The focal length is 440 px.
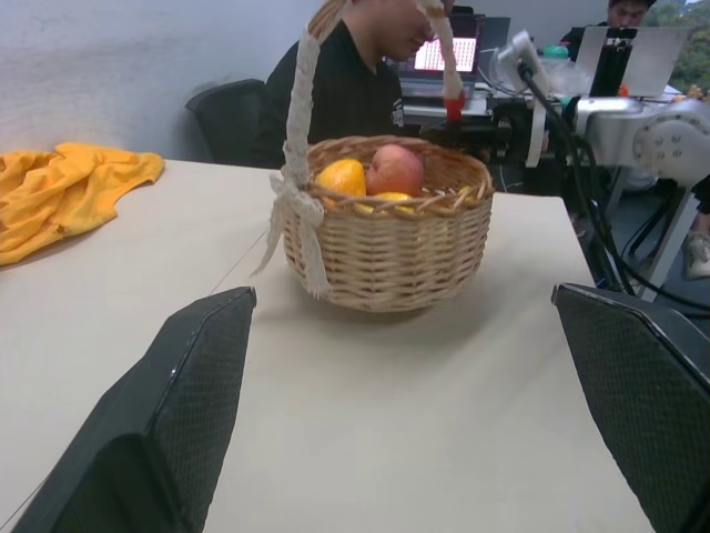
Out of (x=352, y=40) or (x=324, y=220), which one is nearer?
(x=324, y=220)

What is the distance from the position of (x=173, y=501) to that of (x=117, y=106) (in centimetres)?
81.9

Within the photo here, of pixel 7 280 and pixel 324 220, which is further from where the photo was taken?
pixel 7 280

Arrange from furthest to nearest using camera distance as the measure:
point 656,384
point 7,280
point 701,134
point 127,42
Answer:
point 127,42 > point 7,280 > point 701,134 > point 656,384

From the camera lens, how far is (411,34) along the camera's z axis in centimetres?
83.0

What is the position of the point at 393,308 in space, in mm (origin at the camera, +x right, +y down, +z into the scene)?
(32, 33, 364)

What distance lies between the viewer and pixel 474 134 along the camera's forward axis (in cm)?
37.5

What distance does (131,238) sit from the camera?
544 mm

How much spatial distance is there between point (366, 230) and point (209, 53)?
0.756 m

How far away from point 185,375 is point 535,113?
0.359 meters

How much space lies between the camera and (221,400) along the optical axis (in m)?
0.076

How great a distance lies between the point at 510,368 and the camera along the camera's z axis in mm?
354

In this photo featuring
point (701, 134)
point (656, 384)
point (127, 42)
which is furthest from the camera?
point (127, 42)

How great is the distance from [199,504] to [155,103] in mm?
873

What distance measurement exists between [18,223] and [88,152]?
6.92 inches

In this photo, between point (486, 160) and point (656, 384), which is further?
point (486, 160)

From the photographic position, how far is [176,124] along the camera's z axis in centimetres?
84.4

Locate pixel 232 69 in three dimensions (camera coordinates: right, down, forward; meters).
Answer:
(-0.263, -0.427, 0.933)

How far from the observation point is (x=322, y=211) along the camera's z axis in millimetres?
318

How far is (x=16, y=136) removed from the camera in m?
0.580

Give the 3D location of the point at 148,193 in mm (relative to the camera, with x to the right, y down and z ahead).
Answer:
(-319, -115, 672)

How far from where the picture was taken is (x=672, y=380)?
6.5 cm

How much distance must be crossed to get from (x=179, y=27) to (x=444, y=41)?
2.282 ft
